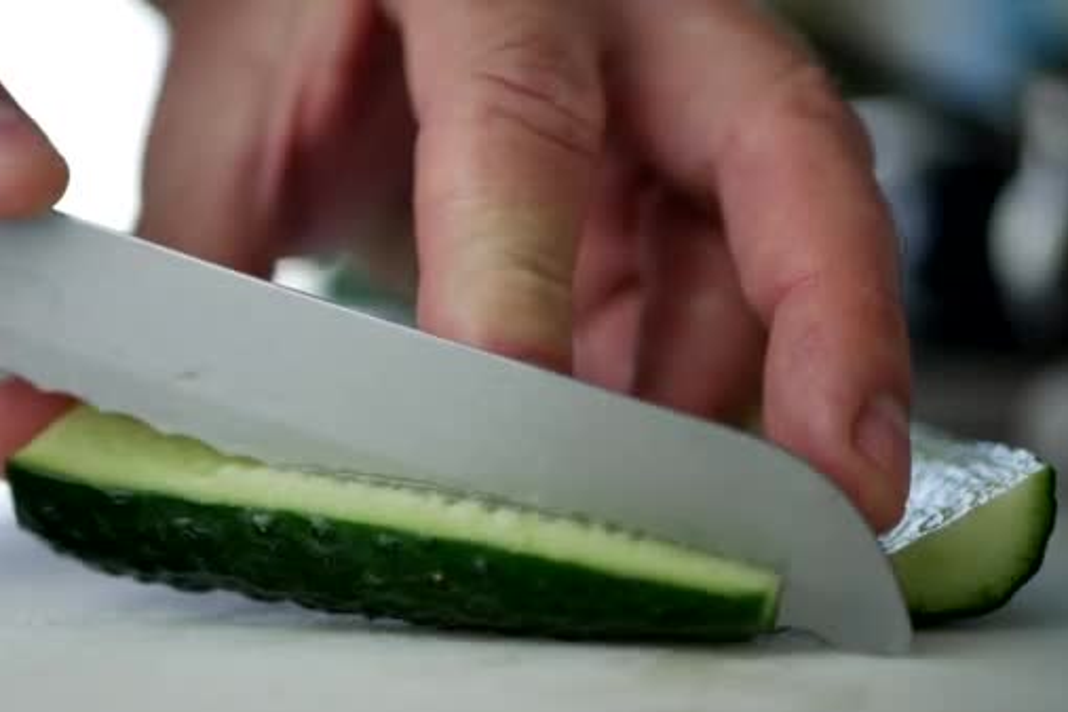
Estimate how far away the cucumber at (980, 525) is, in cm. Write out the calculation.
Edges: (923, 426), (923, 625)
Physical size ≈ 2.4 cm
Size in the image = 625 - 426 = 199 px
Focal length ≈ 2860 px
Distance from the camera = focal length × physical size / size in the image = 2860 × 2.4 / 199 = 34.5 cm
